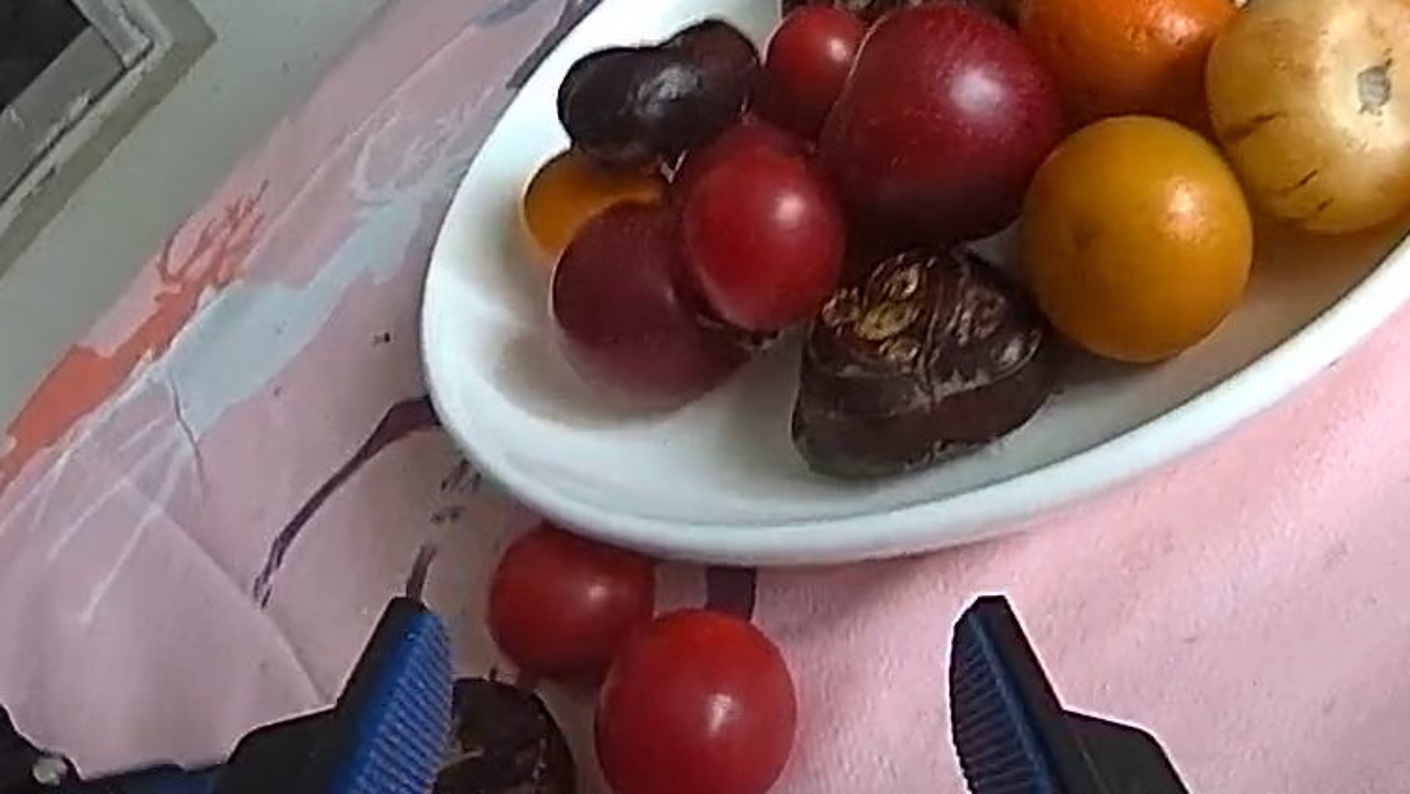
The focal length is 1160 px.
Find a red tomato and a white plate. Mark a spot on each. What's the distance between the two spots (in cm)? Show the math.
Red tomato: at (701, 708), depth: about 15.8 cm
White plate: at (701, 480), depth: about 20.8 cm
Gap in the image plane: about 2.7 cm
Depth gap = 20.8 - 15.8 = 5.0 cm
Straight-line distance = sqrt(gap in the image plane^2 + depth gap^2) = sqrt(2.7^2 + 5.0^2) = 5.7 cm
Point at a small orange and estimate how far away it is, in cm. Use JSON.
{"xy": [1139, 244], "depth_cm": 15.7}
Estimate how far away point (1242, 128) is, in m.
0.157
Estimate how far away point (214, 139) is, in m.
1.360
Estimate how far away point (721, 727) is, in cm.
15.7
